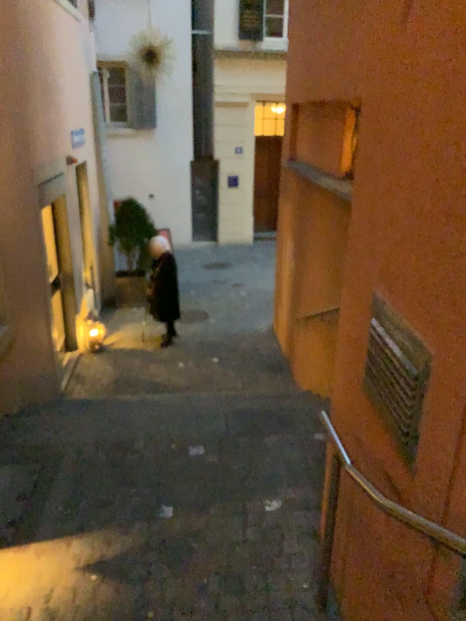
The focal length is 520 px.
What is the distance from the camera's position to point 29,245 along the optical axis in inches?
183

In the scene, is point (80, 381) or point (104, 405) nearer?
point (104, 405)

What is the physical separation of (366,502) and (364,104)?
56.3 inches

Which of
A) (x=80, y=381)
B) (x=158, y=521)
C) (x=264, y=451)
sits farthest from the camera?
(x=80, y=381)

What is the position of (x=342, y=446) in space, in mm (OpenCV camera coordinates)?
(470, 609, 2227)

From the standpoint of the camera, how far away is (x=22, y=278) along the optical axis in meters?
4.52

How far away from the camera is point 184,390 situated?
14.2 ft

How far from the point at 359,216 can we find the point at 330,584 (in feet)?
5.11

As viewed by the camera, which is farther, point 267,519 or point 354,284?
point 267,519

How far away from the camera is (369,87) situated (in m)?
1.81

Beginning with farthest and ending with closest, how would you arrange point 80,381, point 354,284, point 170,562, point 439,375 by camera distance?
point 80,381
point 170,562
point 354,284
point 439,375

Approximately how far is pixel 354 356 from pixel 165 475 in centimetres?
164

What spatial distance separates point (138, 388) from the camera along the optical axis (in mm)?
4379

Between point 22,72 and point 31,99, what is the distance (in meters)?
0.28

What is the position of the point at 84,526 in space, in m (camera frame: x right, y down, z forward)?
(-0.78, 1.18, 2.76)

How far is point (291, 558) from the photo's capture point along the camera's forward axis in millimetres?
2547

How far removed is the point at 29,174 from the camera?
4711 millimetres

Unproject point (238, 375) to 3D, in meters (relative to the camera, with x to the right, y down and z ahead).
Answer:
(0.05, 0.64, 4.60)

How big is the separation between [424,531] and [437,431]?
26cm

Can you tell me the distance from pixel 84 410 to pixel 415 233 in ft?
10.4

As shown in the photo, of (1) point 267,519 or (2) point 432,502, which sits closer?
(2) point 432,502

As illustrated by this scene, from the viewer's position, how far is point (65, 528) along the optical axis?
9.00ft

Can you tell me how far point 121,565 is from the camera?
8.22 ft
